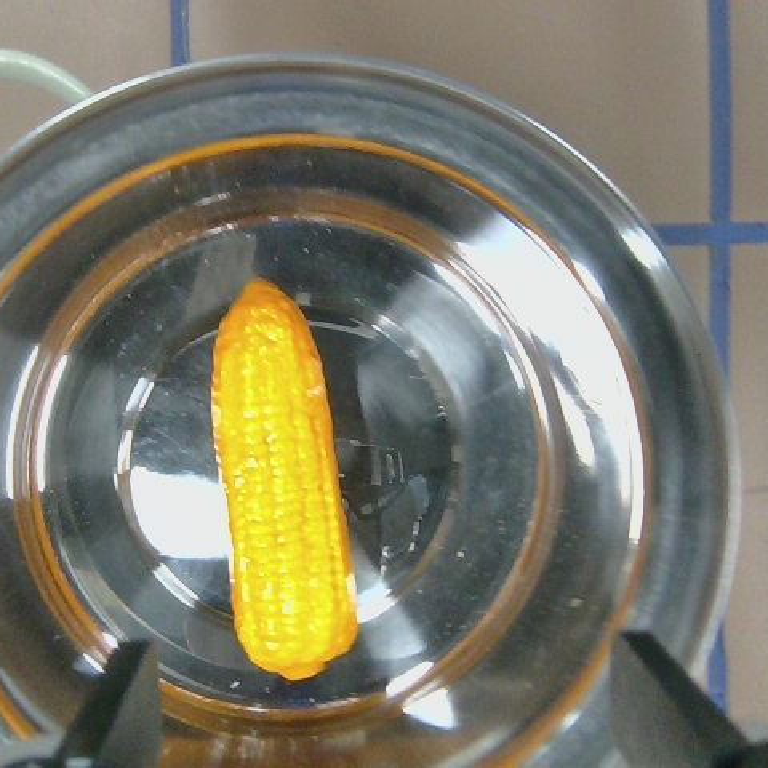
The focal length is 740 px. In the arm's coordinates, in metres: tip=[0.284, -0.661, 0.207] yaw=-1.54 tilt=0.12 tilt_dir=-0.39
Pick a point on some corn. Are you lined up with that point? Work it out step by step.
Corn: pixel (282, 496)
Where the gripper would land: (344, 554)
Gap right in the picture ≈ -0.021 m
Gap up in the picture ≈ 0.022 m
Picture right, in the arm's axes = (cos(yaw), sin(yaw)) = (cos(-1.54), sin(-1.54)) = (0.031, -1.000)
Picture up, in the arm's axes = (-sin(yaw), cos(yaw)) = (1.000, 0.031)
Move = gap right · picture right + gap up · picture up = -0.021 · (0.031, -1.000) + 0.022 · (1.000, 0.031) = (0.021, 0.022) m
Goal = tip + move = (0.284, -0.661) + (0.021, 0.022) = (0.305, -0.639) m
Length of the move = √(0.021² + 0.022²) = 0.030 m
Lined up (within 0.02 m)? 0.030 ≥ 0.02, so no
